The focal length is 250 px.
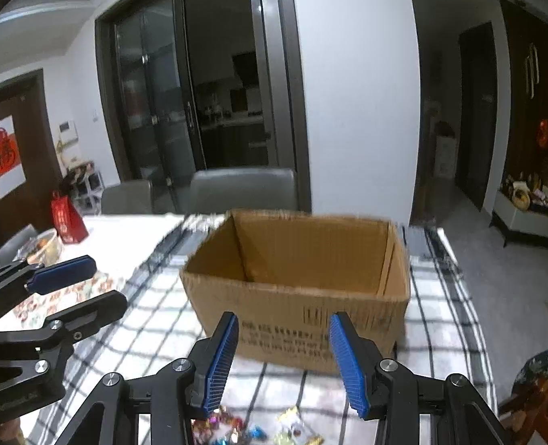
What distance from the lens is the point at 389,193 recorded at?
1.288 meters

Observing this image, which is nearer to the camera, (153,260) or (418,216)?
(153,260)

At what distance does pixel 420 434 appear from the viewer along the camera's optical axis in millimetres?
166

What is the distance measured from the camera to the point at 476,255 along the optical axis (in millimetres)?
1432

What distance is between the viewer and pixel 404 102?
3.338 feet

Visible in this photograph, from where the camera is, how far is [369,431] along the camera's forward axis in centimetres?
19.0

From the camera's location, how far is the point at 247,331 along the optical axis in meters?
0.260

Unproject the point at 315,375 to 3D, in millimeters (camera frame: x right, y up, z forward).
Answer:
(53, -196, 273)

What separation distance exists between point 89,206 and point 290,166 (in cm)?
179.0

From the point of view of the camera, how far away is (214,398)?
62mm

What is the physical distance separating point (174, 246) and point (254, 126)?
3026 mm

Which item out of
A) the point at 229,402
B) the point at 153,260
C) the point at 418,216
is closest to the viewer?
the point at 229,402

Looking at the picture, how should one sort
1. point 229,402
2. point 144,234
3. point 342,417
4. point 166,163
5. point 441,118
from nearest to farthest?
point 342,417 → point 229,402 → point 144,234 → point 166,163 → point 441,118

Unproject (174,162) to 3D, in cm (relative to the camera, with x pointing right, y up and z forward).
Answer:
(-74.5, 46.5, 173.4)

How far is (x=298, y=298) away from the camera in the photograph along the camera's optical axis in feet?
0.682

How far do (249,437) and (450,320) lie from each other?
1.118ft

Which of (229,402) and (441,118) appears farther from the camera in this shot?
(441,118)

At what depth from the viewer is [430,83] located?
2.470m

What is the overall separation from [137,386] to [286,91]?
1448 millimetres

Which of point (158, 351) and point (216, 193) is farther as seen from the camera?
point (216, 193)

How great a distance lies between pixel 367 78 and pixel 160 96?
1351 millimetres

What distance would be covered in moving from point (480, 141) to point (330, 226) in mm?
2878

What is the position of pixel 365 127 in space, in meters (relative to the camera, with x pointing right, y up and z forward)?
(0.460, 0.499, 1.158)
